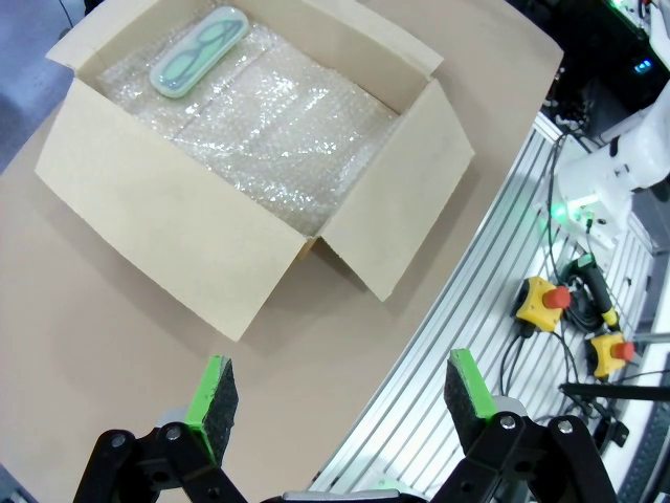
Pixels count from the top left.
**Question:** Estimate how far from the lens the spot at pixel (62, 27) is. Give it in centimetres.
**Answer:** 123.3 cm

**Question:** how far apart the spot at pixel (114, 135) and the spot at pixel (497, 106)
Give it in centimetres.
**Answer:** 55.8 cm

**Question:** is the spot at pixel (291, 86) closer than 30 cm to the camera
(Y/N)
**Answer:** N

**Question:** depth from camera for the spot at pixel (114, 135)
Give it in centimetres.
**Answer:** 34.9 cm

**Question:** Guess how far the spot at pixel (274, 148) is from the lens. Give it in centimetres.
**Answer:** 45.0 cm

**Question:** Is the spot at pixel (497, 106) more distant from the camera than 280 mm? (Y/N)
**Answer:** Y

